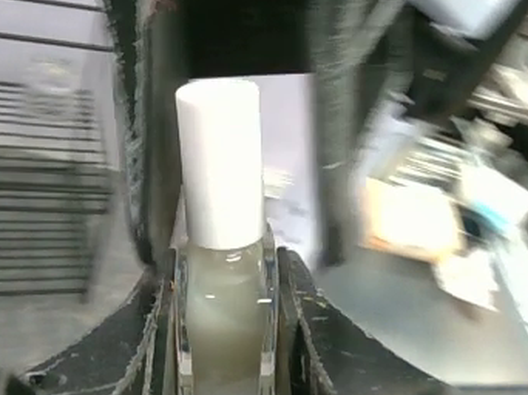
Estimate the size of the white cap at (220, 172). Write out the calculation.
Physical size: about 3.2 cm
Edges: (216, 79), (225, 248)
Size in pixels = sqrt((225 - 216)^2 + (248 - 79)^2) = 169 px
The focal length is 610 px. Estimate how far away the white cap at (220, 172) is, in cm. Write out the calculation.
Distance from the camera = focal length * physical size / size in pixels = 610 * 3.2 / 169 = 11.6 cm
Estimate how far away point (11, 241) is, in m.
0.682
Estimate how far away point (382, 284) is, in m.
0.827
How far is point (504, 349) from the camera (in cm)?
81.2
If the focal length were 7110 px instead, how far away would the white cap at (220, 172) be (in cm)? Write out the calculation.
Distance from the camera = focal length * physical size / size in pixels = 7110 * 3.2 / 169 = 134.6 cm
